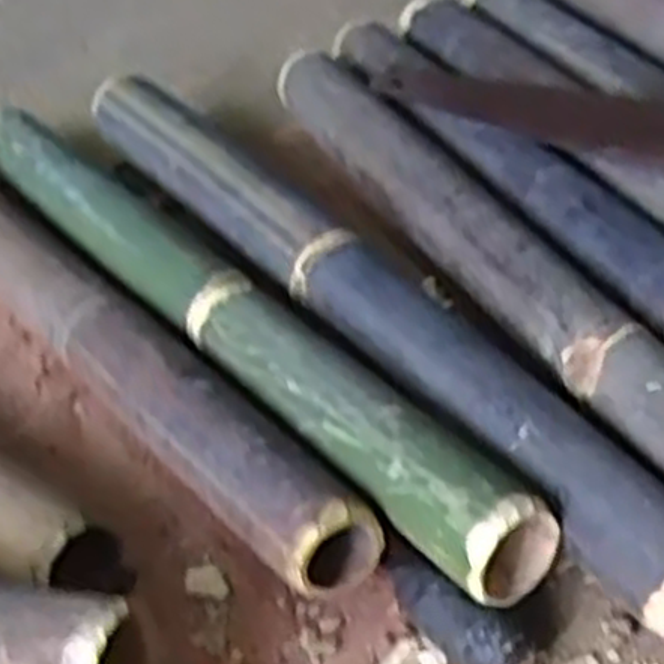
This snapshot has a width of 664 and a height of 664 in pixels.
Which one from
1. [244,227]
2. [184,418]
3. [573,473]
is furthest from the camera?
[244,227]

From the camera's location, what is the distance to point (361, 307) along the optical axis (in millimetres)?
711

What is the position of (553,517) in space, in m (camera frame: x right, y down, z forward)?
(0.111, 0.093, 0.566)

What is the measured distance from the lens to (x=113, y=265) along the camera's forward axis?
0.839m

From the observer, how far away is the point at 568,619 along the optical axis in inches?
23.06

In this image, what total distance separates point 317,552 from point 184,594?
0.368 feet

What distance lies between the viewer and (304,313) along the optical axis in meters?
0.738

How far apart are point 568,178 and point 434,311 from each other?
0.411 feet

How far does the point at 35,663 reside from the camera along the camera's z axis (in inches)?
20.50

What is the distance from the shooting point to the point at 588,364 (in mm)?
631

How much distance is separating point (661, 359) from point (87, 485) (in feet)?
1.128

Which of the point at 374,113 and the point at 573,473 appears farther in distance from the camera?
the point at 374,113

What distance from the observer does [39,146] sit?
3.023 ft

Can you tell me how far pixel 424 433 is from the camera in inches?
23.88

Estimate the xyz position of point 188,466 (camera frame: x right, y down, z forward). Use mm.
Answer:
(-79, 76, 658)

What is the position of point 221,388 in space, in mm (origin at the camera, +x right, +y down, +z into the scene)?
(-63, 34, 687)

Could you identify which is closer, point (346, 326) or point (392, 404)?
point (392, 404)

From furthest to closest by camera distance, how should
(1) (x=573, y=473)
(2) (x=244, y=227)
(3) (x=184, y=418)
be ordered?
(2) (x=244, y=227) > (3) (x=184, y=418) > (1) (x=573, y=473)

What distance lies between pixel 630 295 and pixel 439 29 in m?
0.323

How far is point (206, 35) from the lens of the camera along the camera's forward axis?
44.68 inches

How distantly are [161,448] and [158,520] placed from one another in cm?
4.4

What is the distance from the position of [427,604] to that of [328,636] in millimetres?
66

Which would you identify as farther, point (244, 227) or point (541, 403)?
point (244, 227)
